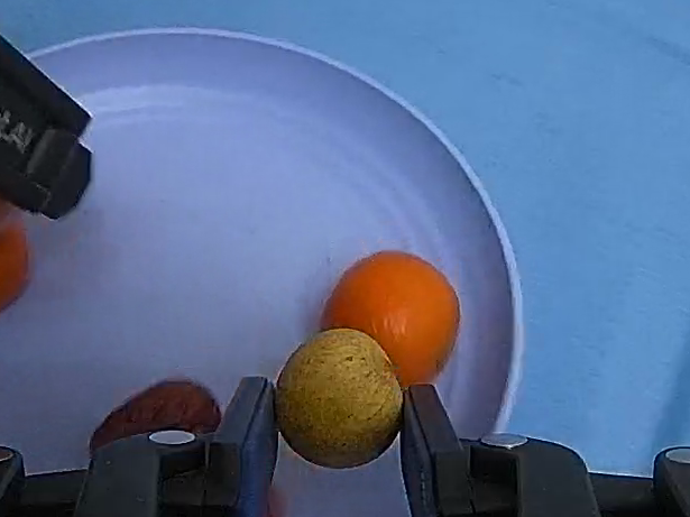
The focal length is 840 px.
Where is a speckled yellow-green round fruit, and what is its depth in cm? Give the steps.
Pixel: (337, 387)
Opposite edges: (338, 329), (338, 468)
Span in pixels = 468 - 329 = 139 px
Physical span: about 2.3 cm
Depth = focal length * physical span / span in pixels = 840 * 2.3 / 139 = 13.9 cm
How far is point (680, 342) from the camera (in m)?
0.231
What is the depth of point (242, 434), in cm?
11.0
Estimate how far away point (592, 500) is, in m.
0.083
